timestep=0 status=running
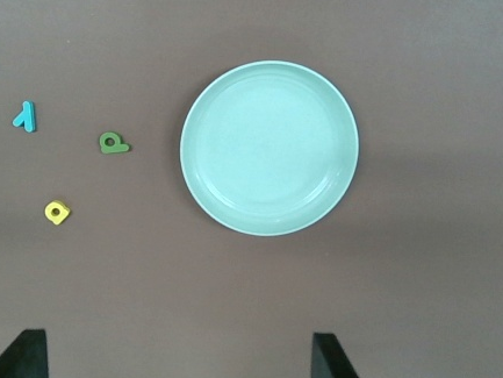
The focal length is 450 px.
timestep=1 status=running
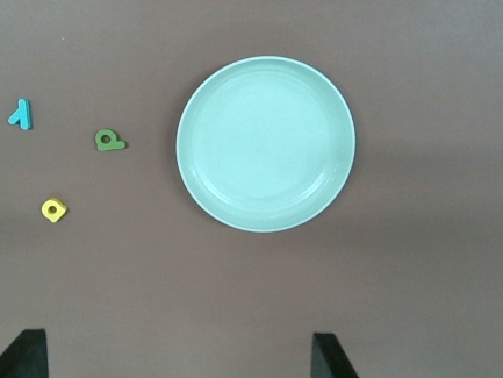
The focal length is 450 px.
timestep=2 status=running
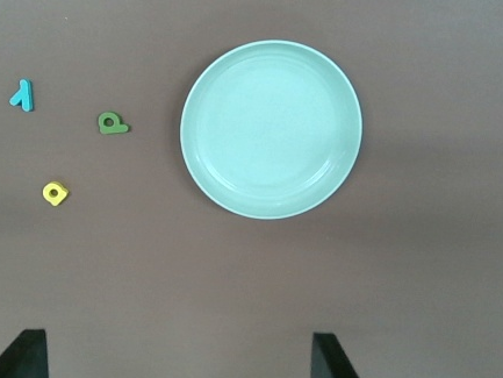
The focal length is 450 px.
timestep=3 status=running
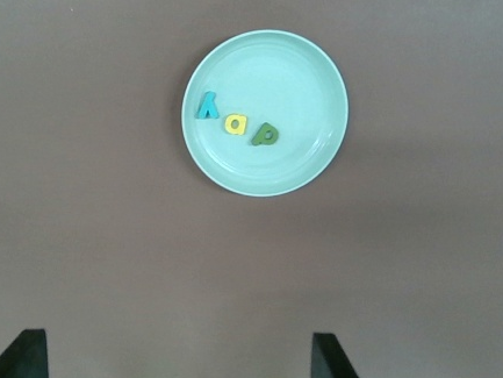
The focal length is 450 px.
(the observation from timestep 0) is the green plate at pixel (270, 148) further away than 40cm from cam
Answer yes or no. yes
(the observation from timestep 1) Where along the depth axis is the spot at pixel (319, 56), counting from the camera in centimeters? 50.1cm
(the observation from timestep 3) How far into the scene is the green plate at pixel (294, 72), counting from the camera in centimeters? 54.1cm
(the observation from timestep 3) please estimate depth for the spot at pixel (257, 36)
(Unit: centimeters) 50.8cm
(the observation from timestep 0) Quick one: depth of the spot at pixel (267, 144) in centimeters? 52.2cm
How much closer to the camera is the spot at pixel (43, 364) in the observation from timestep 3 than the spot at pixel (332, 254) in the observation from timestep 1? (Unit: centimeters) 42.8cm
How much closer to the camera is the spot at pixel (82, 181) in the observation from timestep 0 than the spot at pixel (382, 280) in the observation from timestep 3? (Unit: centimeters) 13.6cm
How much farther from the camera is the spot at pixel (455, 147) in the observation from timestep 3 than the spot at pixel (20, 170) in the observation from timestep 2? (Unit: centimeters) 9.5cm
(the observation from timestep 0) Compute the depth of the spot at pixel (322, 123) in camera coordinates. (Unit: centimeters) 51.8cm
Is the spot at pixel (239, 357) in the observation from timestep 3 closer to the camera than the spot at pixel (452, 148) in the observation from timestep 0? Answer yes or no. no
